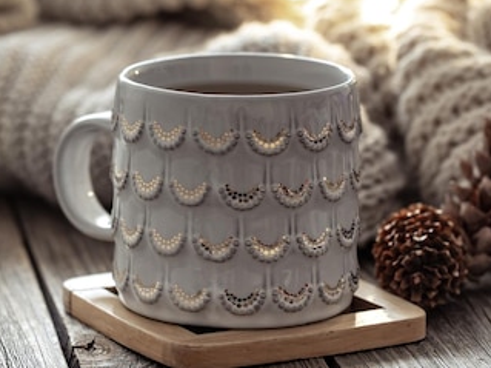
Set the gripper width for the white ceramic mug: how wide is it? Tell me briefly.
=> Close to 10.3 centimeters.
distance the mug handle at pixel (79, 176) and the folded knit fabric at pixel (66, 23)
Tell me briefly.
=> Roughly 24.0 centimeters.
How long do you think the mug handle is? Tell me briefly.
=> Looks like 4.7 centimeters.
What distance separates the mug handle from the camera? Tell me briefly.
=> Maybe 84.1 centimeters.
What depth does the camera see the folded knit fabric at pixel (66, 23) at? Tell me briefly.
=> Approximately 107.1 centimeters.
